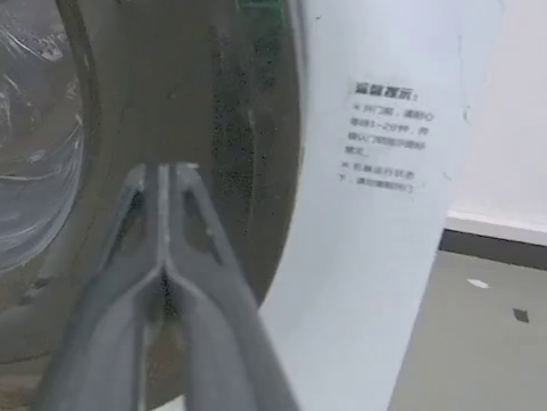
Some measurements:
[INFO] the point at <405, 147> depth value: 23.3 cm.
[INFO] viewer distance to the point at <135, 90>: 21.0 cm.
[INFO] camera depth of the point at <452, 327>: 79.9 cm.
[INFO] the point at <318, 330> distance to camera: 30.6 cm.
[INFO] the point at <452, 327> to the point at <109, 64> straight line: 68.9 cm.
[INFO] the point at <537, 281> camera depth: 87.7 cm.
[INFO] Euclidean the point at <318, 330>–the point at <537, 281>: 66.5 cm.
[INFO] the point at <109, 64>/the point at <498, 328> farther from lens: The point at <498, 328>.
